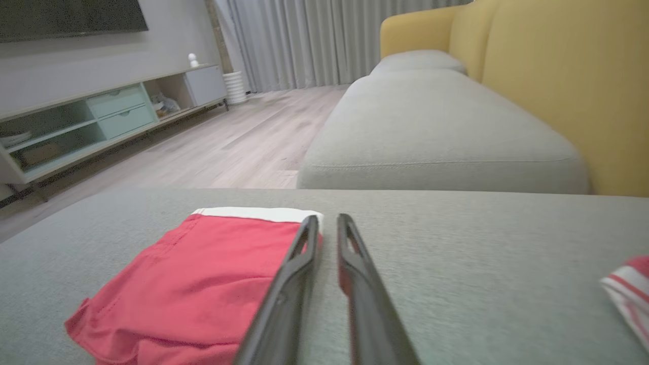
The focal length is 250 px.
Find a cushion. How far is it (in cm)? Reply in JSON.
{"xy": [422, 132], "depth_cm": 51.4}
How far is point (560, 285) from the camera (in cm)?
17.1
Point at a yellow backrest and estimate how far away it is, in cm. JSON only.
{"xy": [566, 60], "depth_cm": 53.3}
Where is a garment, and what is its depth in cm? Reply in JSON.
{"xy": [170, 313], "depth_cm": 15.2}
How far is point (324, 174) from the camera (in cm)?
50.9
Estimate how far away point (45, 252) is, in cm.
30.5
